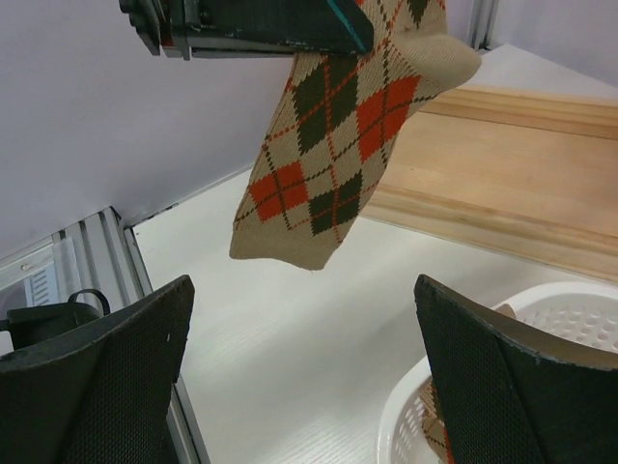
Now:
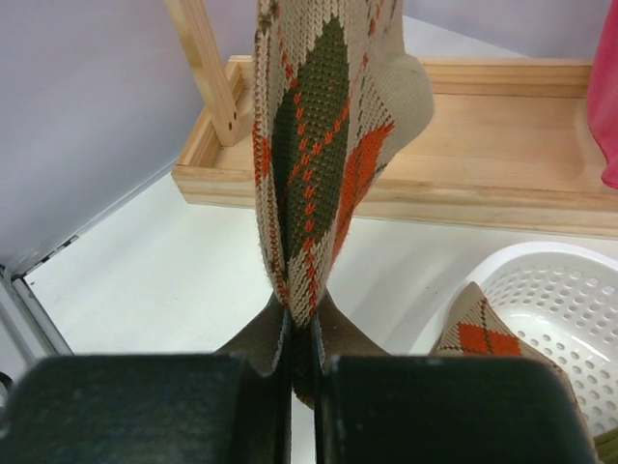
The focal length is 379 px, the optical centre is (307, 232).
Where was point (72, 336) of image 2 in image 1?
[157, 282]
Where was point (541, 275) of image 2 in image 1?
[592, 321]
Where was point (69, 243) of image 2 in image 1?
[170, 208]
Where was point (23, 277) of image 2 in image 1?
[132, 228]
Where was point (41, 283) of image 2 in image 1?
[143, 235]
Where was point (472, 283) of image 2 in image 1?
[506, 305]
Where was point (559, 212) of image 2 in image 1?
out of view
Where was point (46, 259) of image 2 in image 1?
[151, 217]
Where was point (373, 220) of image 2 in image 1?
[434, 238]
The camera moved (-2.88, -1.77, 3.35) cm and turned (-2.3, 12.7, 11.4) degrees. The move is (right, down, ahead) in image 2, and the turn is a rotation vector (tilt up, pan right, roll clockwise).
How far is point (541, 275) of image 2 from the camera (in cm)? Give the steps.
Same point in image 1: (592, 321)
Lens distortion: small
With the camera's turn undone = (592, 321) rotated by (2.3, -12.7, -11.4) degrees = (485, 252)
Shift in x = 485 - 541 = -56 px
Pixels from centre = 485 - 307 = 178 px
Depth = (focal length * move right - pixels from centre * move ahead) / shift = (379 * (-2.88) - 178 * 3.35) / (-56) = (-1091.52 - 596.3) / (-56) = -1687.82 / (-56) = 30.1 cm
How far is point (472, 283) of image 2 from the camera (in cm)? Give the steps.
Same point in image 1: (506, 305)
Lens distortion: small
With the camera's turn undone = (506, 305) rotated by (2.3, -12.7, -11.4) degrees = (416, 255)
Shift in x = 416 - 472 = -56 px
Pixels from centre = 416 - 307 = 109 px
Depth = (focal length * move right - pixels from centre * move ahead) / shift = (379 * (-2.88) - 109 * 3.35) / (-56) = (-1091.52 - 365.15) / (-56) = -1456.67 / (-56) = 26.0 cm
